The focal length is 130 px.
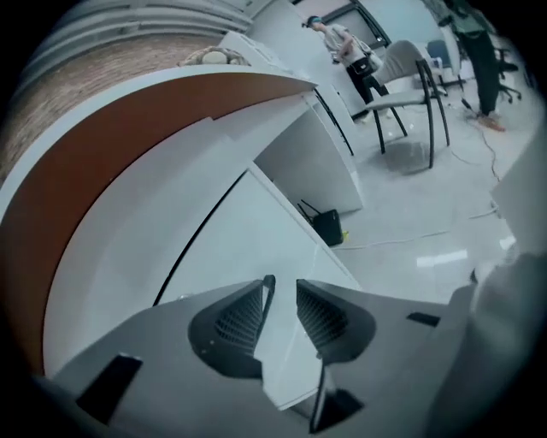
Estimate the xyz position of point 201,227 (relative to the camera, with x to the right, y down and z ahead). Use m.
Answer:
(-0.061, 0.008, 0.096)

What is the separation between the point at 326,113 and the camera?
650mm

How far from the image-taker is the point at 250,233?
5.11 inches

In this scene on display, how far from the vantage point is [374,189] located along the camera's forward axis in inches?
29.02

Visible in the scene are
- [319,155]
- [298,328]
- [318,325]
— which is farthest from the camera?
[319,155]

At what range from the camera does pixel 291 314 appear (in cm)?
14.2

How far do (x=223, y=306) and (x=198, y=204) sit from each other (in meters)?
0.08

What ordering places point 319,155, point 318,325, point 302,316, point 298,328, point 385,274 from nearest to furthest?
point 318,325
point 302,316
point 298,328
point 385,274
point 319,155

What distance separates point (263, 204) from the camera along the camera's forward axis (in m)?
0.15

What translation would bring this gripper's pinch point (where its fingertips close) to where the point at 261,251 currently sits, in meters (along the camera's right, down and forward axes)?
(-0.023, -0.017, 0.025)

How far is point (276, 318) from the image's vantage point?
126 mm

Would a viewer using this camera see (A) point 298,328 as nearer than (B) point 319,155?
Yes

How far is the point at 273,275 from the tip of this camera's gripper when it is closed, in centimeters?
3.2

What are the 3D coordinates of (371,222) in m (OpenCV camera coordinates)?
(0.536, 0.027, 0.634)

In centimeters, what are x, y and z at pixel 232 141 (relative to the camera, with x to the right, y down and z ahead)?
(-5.0, -8.7, 13.0)

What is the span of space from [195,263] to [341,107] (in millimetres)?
1804

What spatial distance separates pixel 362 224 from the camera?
665mm

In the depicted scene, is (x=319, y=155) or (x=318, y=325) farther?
(x=319, y=155)

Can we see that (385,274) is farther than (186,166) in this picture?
Yes

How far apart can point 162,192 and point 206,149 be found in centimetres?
5.8

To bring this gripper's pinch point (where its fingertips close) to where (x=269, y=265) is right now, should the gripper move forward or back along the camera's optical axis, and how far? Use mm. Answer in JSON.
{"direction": "forward", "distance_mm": 28}

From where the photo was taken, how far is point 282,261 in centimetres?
15.2

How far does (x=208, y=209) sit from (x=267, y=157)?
68.1 centimetres

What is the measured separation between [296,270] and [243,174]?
13.8 cm

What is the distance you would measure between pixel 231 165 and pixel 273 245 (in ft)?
0.33

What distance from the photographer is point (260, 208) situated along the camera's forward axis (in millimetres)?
145

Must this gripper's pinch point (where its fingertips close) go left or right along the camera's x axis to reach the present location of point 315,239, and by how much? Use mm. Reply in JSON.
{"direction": "right", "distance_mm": 61}
